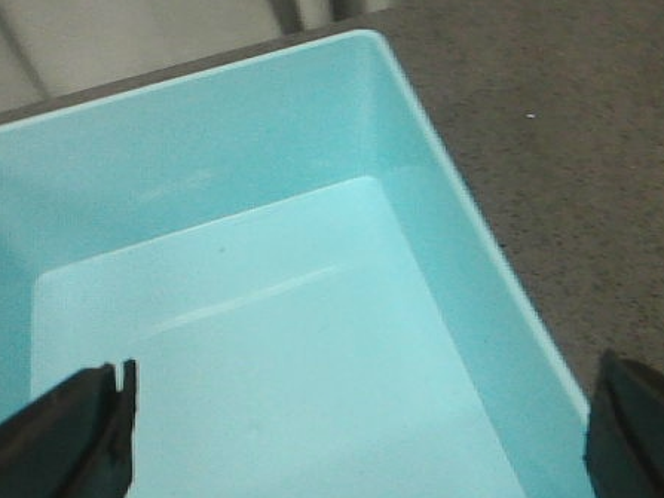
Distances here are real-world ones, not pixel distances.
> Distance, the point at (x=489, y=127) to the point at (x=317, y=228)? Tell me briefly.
Straight line: 13.8 cm.
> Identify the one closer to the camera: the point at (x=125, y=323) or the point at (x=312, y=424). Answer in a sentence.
The point at (x=312, y=424) is closest.
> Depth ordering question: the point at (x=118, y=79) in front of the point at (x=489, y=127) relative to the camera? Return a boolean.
False
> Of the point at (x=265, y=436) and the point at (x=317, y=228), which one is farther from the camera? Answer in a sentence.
That's the point at (x=317, y=228).
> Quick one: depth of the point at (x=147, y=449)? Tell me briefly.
36.0 cm, roughly.
